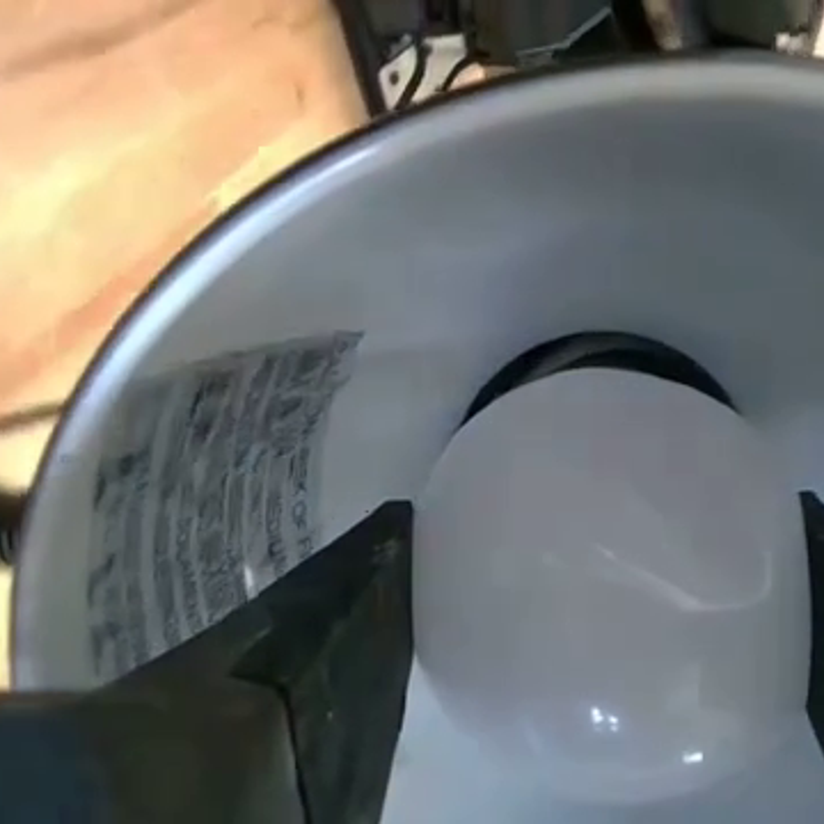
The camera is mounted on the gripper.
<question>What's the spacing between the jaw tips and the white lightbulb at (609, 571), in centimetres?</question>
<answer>1.7 centimetres.</answer>
